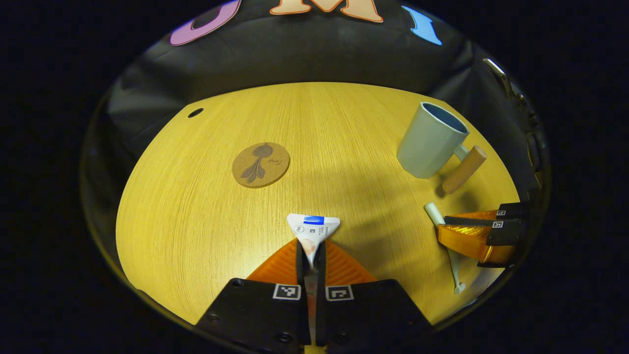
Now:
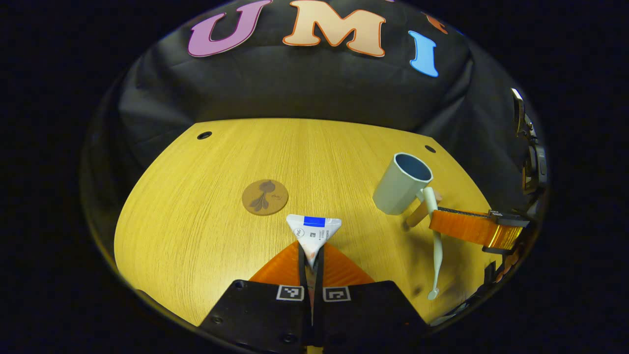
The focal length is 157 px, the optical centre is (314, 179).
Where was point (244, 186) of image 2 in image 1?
[236, 154]
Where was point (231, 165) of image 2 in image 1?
[222, 135]
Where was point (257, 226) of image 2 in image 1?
[251, 202]
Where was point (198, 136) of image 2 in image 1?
[189, 115]
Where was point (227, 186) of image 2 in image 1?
[216, 158]
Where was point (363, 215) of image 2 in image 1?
[389, 179]
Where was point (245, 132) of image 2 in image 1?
[238, 101]
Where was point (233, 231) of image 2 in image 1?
[222, 211]
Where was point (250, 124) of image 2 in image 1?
[244, 94]
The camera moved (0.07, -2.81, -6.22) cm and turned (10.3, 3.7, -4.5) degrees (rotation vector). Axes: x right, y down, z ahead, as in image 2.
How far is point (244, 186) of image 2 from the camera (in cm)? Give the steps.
In image 1: (236, 154)
Lens distortion: too large to triangulate
Estimated depth ≈ 27.4 cm
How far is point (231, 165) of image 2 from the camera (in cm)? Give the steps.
In image 1: (222, 135)
Lens distortion: too large to triangulate
Estimated depth ≈ 31.0 cm
